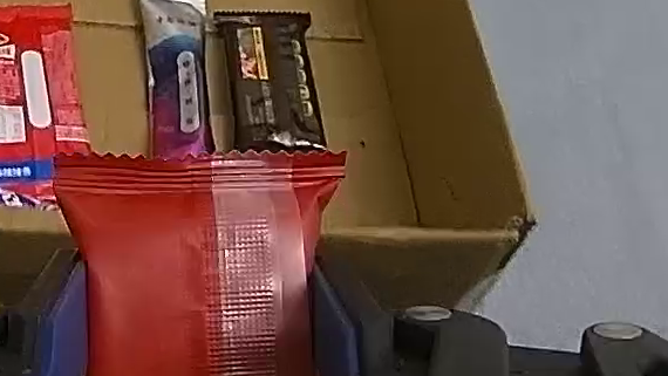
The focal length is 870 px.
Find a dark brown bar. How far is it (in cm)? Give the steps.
Pixel: (271, 82)
Edges: (225, 86), (313, 75)
Size in the image = √((313 - 225)² + (86 - 75)²) = 89 px
Actual size ≈ 4.7 cm
Distance = focal length · actual size / size in the image = 870 · 4.7 / 89 = 45.9 cm
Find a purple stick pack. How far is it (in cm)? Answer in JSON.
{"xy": [177, 88], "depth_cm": 45.8}
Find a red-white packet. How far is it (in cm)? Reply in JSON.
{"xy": [21, 94], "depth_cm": 43.8}
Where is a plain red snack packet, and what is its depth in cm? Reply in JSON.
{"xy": [212, 322], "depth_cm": 13.0}
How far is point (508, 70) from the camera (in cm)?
54.4
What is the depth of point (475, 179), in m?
0.357
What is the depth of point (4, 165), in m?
0.405
